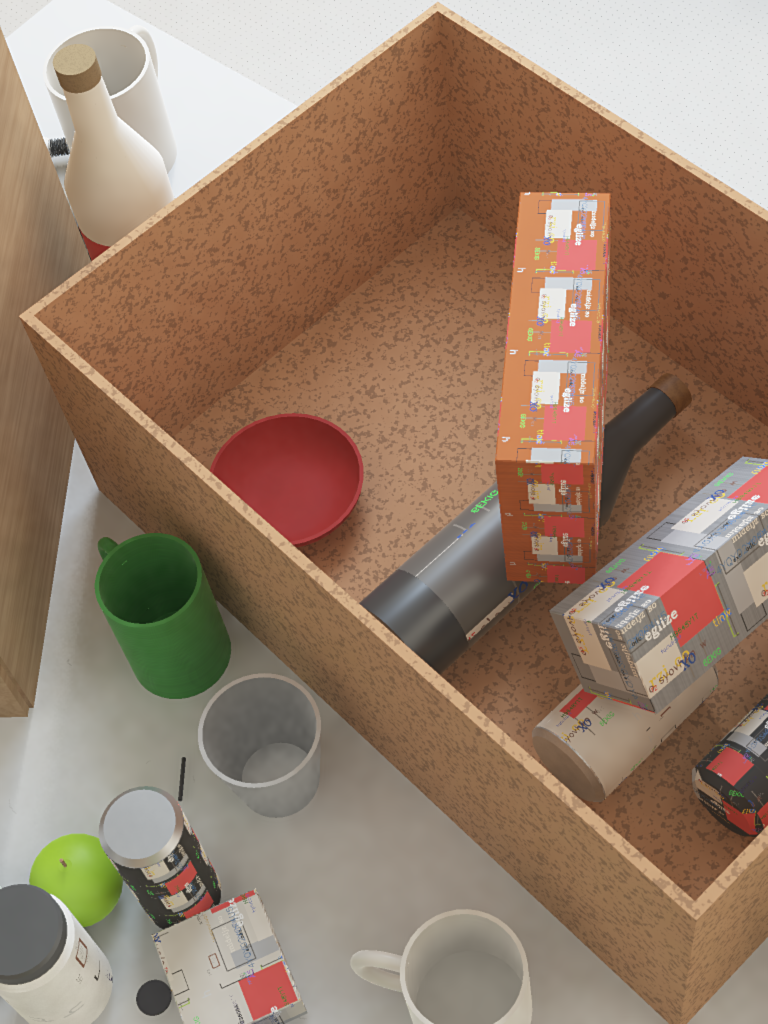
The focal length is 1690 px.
More than 0.6 m between the camera and the cup at (264, 742)? True or false?
true
More than 0.69 m between the camera and the coin at (153, 997)? True or false?
true
More than 7 m between the camera and pixel (319, 80)? True or false?
false
More than 0.8 m between the camera and pixel (701, 651)? True or false?
true
More than 0.76 m between the camera and the box at (555, 388)? True or false?
true
More than 3.1 m between the camera and the mug at (152, 595)? True or false?
false
When you look at this picture and think about how far things are from the camera, which would you say is nearer, pixel (436, 202) or pixel (118, 734)?
pixel (118, 734)
